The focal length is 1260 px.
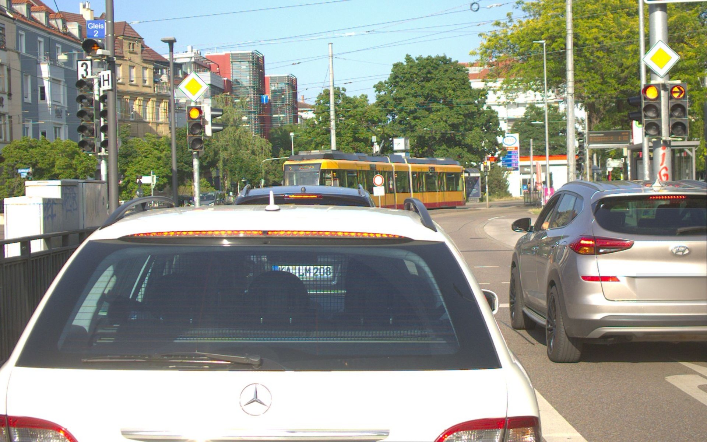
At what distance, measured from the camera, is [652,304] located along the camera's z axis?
1051 cm

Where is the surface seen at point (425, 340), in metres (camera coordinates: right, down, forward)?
(0.23, 0.39, 3.96)

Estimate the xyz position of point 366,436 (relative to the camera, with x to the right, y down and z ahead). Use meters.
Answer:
(0.04, 0.58, 3.37)

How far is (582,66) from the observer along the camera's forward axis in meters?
66.3

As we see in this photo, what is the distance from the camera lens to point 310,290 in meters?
3.59

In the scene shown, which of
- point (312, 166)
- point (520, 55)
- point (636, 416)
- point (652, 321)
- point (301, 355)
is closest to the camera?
point (301, 355)

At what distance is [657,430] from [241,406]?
5527mm

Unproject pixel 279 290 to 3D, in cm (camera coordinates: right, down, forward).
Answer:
(-21, 21, 363)

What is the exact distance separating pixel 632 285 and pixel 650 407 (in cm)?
183

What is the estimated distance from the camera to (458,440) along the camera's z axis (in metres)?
3.40

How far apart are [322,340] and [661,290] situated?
24.6ft

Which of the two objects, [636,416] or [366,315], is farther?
[636,416]

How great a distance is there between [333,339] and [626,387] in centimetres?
722

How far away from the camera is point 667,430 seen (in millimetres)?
8299

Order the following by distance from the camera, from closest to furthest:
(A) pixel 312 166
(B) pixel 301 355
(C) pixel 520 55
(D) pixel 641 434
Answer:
1. (B) pixel 301 355
2. (D) pixel 641 434
3. (A) pixel 312 166
4. (C) pixel 520 55

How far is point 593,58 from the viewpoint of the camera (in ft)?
224

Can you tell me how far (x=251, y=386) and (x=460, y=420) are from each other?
22.5 inches

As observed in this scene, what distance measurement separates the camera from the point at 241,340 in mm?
3514

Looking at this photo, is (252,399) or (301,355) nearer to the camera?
(252,399)

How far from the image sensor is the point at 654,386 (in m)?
10.2

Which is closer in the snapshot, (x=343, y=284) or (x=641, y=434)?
(x=343, y=284)

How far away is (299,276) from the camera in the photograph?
3.75 m

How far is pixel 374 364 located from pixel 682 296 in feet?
25.2
